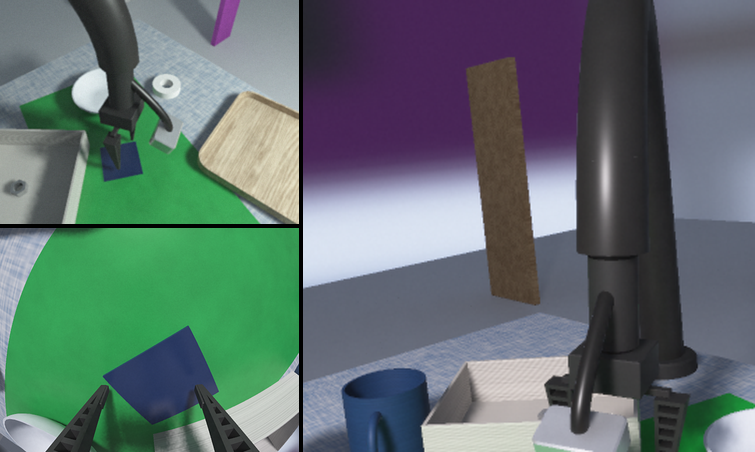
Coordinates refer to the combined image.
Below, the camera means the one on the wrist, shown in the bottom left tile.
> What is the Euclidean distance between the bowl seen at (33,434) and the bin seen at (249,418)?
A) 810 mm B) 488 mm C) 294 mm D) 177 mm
C) 294 mm
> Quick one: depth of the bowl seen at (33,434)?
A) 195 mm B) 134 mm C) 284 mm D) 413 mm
B) 134 mm
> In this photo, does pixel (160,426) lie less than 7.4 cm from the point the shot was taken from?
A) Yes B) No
B) No
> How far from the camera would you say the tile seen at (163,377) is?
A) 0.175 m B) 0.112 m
B) 0.112 m
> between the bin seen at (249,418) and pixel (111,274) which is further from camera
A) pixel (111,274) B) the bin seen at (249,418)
B) the bin seen at (249,418)
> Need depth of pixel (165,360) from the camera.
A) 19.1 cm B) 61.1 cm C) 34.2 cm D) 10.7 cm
D) 10.7 cm
